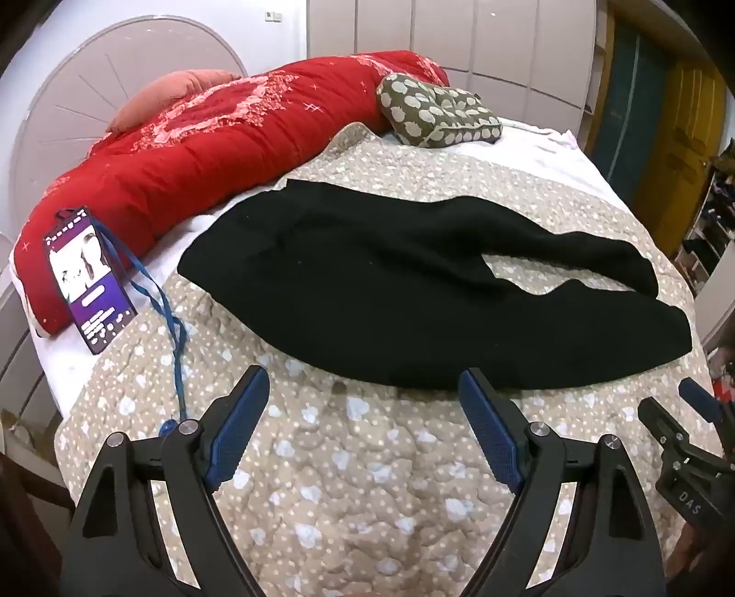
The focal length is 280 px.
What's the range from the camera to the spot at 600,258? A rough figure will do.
approximately 0.27 m
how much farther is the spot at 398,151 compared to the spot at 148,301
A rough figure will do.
approximately 0.26 m
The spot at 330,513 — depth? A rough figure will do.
approximately 0.13 m
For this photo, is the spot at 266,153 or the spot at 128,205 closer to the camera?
the spot at 128,205
